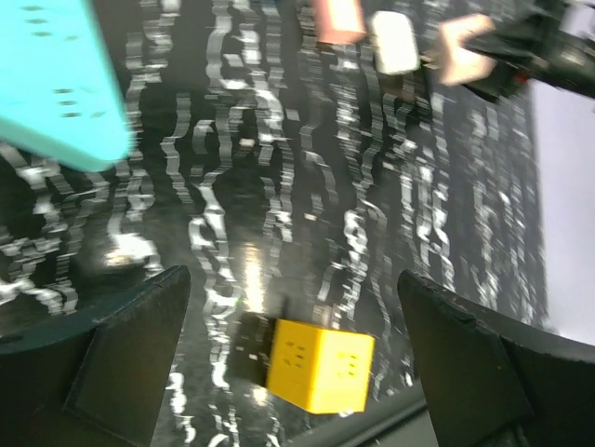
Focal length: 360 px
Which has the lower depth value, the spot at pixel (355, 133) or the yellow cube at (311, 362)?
yellow cube at (311, 362)
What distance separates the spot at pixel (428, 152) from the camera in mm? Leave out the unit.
476
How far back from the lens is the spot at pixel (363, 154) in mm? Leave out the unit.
392
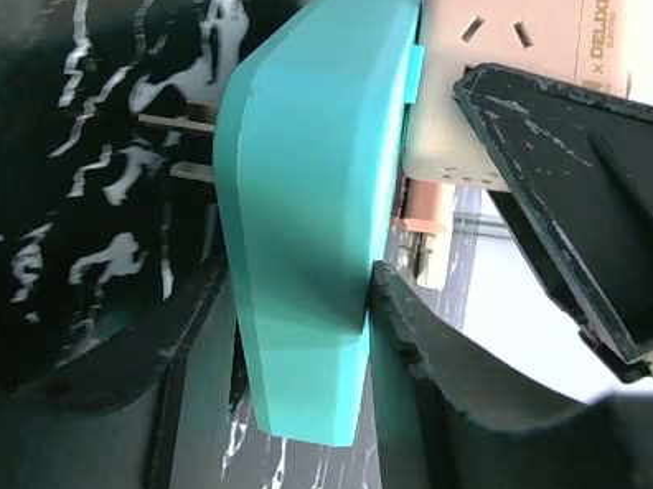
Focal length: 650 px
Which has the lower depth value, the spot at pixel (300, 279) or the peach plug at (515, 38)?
spot at pixel (300, 279)
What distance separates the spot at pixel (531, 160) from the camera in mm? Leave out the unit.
162
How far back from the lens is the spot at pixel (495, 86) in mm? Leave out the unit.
162
